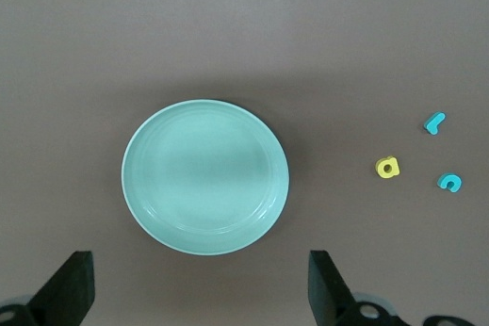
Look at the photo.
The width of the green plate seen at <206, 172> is 0.196m.
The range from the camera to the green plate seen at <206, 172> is 0.451m.
